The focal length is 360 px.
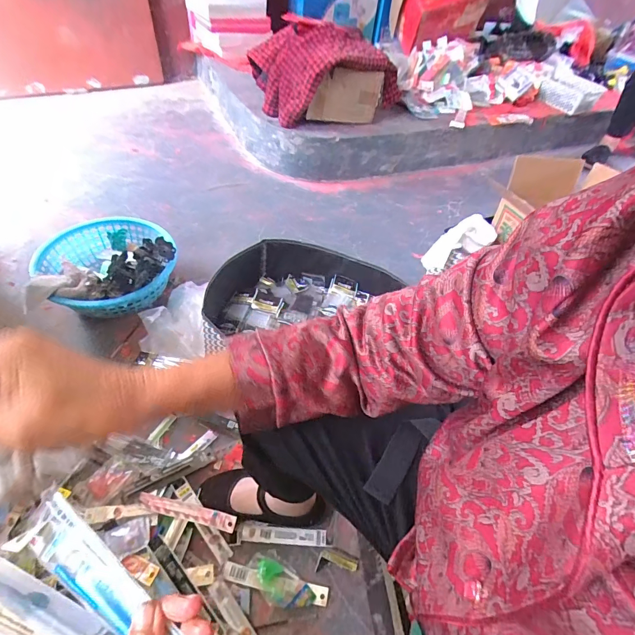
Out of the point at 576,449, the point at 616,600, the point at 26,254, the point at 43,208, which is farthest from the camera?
the point at 43,208

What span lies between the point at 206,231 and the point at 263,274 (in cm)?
35.0

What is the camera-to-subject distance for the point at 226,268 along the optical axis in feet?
2.89

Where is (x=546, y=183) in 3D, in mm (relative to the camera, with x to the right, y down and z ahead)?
(680, -399, 1084)

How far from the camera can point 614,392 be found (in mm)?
137

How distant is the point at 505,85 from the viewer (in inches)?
78.07

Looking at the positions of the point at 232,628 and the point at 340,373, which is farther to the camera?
the point at 232,628

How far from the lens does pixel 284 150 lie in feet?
4.49

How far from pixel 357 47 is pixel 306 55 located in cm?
19.3

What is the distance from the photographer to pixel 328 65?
118.0 centimetres

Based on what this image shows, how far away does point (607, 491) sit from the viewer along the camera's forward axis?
0.416 ft

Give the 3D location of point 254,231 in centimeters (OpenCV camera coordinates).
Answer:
(-20.9, -28.5, 120.5)

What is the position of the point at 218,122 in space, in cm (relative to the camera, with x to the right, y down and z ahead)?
(-44.9, -88.7, 165.4)

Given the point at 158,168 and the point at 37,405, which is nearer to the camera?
the point at 37,405

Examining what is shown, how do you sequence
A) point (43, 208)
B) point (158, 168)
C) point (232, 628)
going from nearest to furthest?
point (232, 628) → point (43, 208) → point (158, 168)

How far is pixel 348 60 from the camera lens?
123.6cm

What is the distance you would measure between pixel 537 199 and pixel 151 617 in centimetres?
128.5

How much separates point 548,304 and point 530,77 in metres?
2.62

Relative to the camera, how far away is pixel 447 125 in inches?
64.30

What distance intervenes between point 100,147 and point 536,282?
1719mm

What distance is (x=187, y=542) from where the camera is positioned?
630 mm

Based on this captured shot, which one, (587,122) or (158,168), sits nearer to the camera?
(158,168)

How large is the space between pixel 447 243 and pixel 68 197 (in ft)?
4.15
